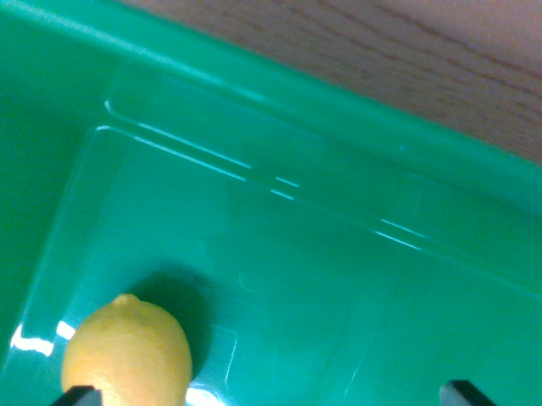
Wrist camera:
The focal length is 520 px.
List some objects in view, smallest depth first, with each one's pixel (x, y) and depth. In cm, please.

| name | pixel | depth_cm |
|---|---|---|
| yellow lemon | [131, 350] | 20.7 |
| green plastic bin | [311, 242] | 25.0 |

